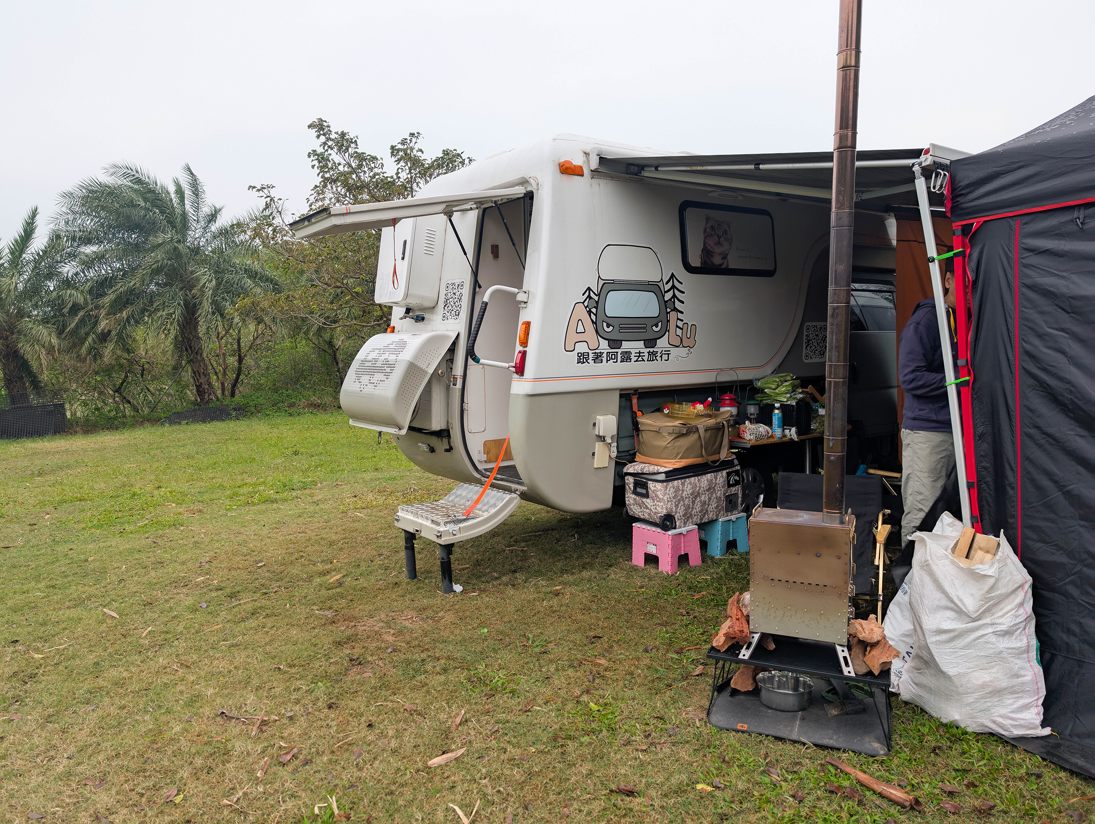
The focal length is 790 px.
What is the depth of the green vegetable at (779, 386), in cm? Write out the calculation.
Edge pixels: (754, 397), (803, 395)
Actual span ≈ 38.5 cm
Apparent span = √((803 − 754)² + (397 − 395)²) = 49 px
Depth = focal length × actual span ÷ apparent span = 790 × 38.5 ÷ 49 = 620.7 cm
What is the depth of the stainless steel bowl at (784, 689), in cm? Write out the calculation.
Edge pixels: (758, 687), (813, 687)
Actual span ≈ 24.3 cm
Apparent span = 813 − 758 = 55 px
Depth = focal length × actual span ÷ apparent span = 790 × 24.3 ÷ 55 = 349.0 cm
